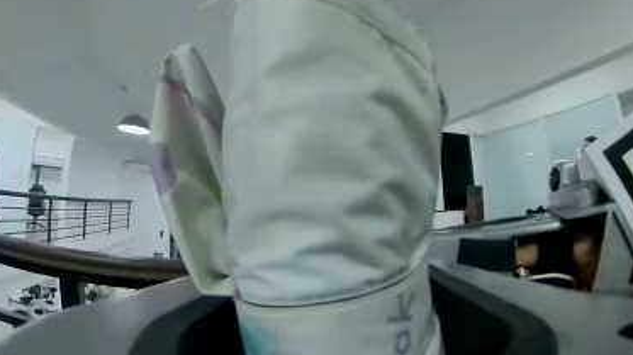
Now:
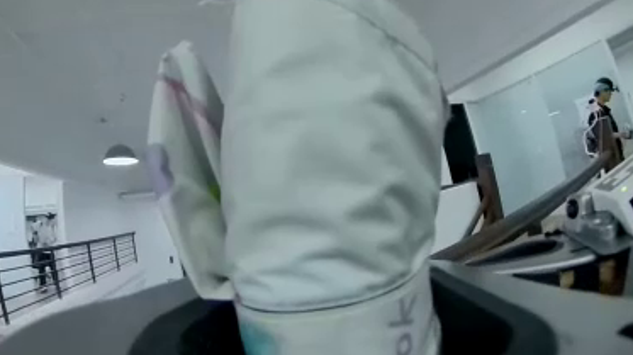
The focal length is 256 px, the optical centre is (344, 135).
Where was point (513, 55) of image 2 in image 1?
[518, 94]
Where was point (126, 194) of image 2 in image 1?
[131, 162]
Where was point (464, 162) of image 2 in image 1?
[458, 193]
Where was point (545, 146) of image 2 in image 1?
[541, 189]
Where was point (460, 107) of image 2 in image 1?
[465, 138]
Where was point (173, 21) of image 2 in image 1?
[208, 10]
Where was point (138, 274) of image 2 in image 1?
[127, 240]
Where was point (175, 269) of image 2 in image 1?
[163, 243]
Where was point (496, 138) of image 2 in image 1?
[495, 173]
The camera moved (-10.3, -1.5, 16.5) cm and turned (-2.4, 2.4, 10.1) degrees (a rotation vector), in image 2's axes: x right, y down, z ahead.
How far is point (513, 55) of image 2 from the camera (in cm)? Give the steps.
Match in image 1: (518, 94)
Lens distortion: too large to triangulate
Estimated depth ≈ 245.7 cm
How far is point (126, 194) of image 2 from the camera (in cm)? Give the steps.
Match in image 1: (131, 162)
Lens distortion: too large to triangulate
Estimated depth ≈ 524.2 cm
